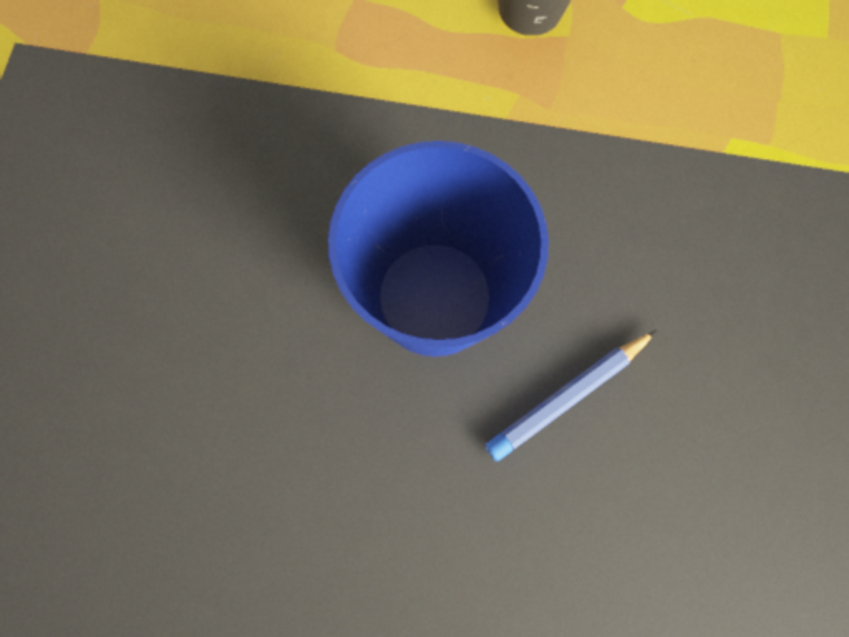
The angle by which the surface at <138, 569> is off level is 0 degrees.
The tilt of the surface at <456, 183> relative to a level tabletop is 80 degrees.
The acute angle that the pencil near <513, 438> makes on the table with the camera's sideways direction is 36 degrees.
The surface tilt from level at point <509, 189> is 80 degrees.
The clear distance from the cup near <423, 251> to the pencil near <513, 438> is 4.4 cm.
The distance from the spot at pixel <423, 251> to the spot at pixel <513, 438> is 10.9 cm.
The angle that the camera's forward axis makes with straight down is 15 degrees.
